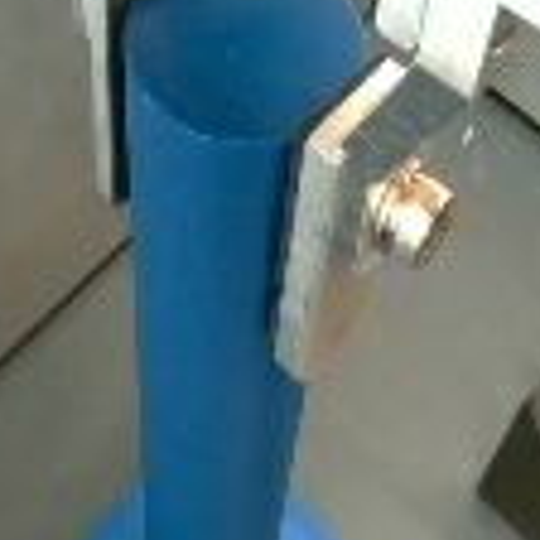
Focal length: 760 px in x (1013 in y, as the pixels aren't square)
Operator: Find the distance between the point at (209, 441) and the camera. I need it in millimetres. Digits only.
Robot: 157
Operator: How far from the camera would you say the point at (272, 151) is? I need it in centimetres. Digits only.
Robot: 11.7
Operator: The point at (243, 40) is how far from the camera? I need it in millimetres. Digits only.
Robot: 129
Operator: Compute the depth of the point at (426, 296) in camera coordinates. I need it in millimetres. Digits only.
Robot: 518
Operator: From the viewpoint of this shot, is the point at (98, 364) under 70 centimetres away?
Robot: yes
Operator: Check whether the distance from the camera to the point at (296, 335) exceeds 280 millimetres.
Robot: no
